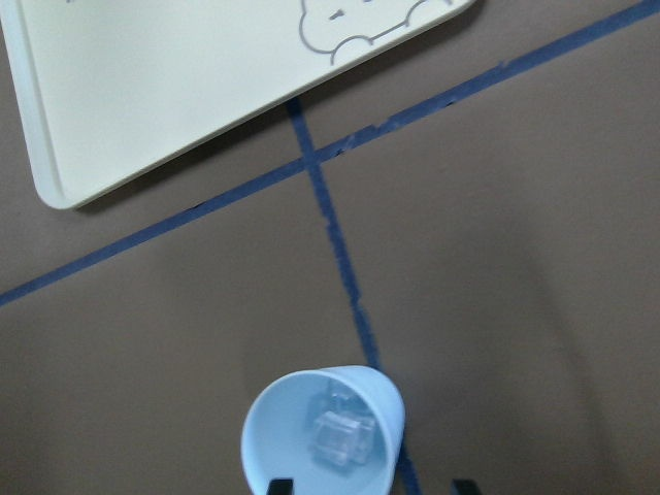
Pick the nearer of the spot at (632, 400) and the spot at (102, 396).

spot at (632, 400)

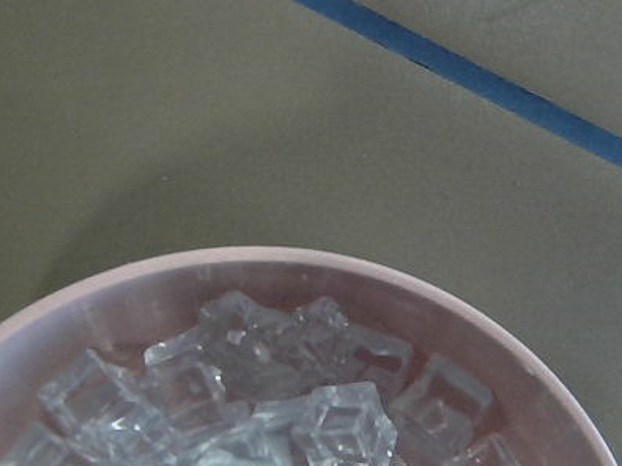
Pick the nearer of the spot at (2, 203) and the spot at (191, 303).

spot at (191, 303)

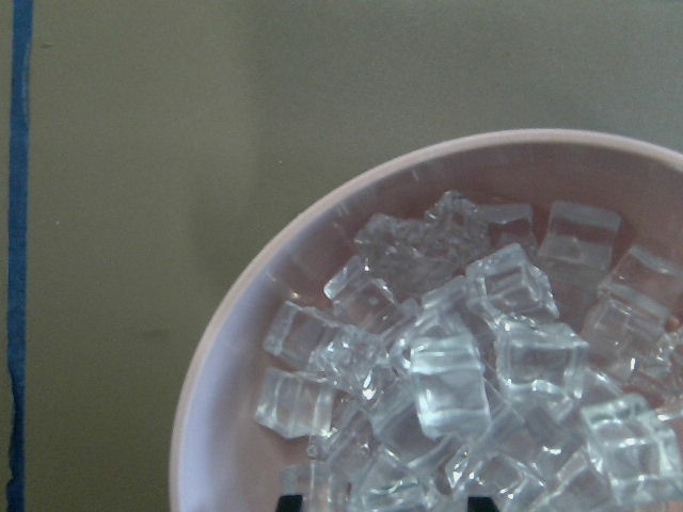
Pick the nearer of the spot at (222, 133) and the spot at (535, 317).

spot at (535, 317)

